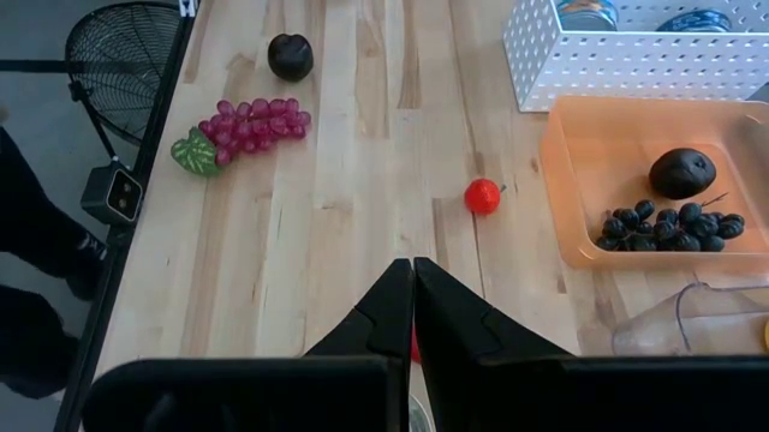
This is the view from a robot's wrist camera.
> Width across the red tomato at x=482, y=193, please. Measure in millimetres. Reply in plain English.
Maybe 36 millimeters.
> What's the distance from my viewpoint to the red tomato at x=482, y=193 in millimetres? Reply in plain English.
Around 407 millimeters.
